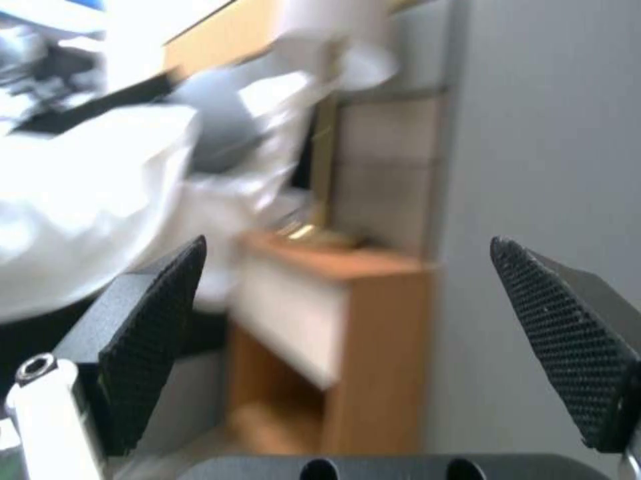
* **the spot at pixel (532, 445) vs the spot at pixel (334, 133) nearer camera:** The spot at pixel (532, 445).
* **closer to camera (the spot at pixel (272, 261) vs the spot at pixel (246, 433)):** The spot at pixel (272, 261).
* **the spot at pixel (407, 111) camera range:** 85 cm.
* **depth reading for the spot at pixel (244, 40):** 142 cm.
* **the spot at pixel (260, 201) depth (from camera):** 88 cm.
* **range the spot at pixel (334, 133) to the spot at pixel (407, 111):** 28 cm.
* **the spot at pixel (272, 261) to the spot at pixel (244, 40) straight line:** 102 cm.
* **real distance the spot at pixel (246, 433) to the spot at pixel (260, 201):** 47 cm.
